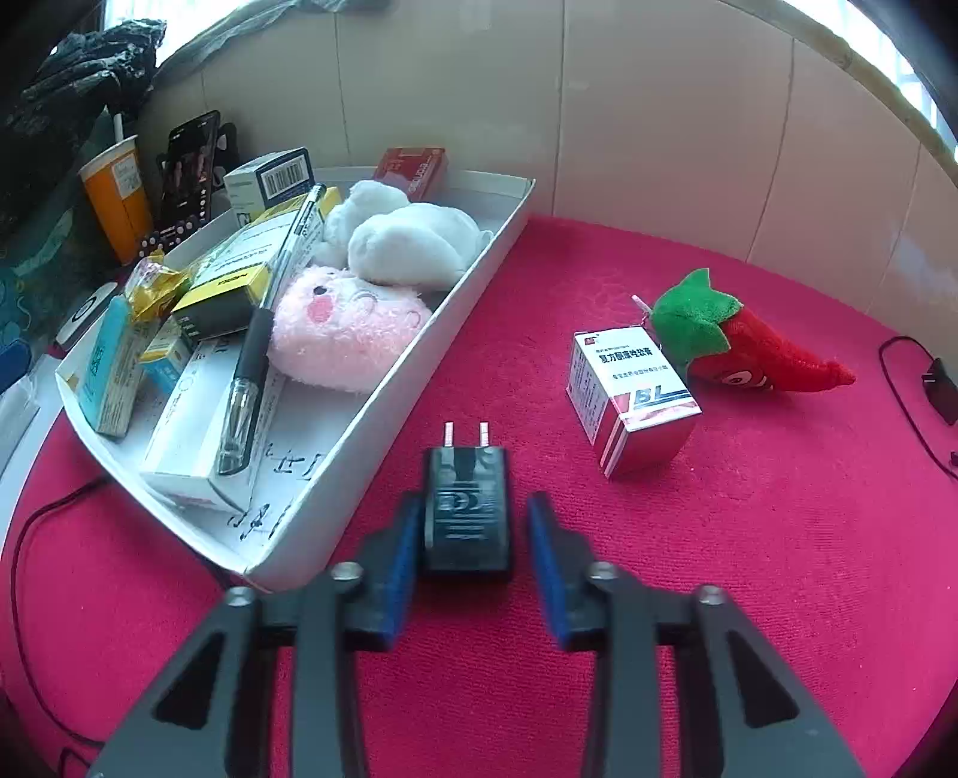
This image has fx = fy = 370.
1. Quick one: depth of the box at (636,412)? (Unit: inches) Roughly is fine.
4 in
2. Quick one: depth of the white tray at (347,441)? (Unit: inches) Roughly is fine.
4 in
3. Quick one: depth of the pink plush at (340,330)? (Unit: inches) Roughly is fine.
5 in
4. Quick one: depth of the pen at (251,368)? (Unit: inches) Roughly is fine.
5 in
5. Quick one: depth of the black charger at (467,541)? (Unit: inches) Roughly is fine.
4 in
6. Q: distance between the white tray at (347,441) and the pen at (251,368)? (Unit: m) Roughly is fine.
0.05 m
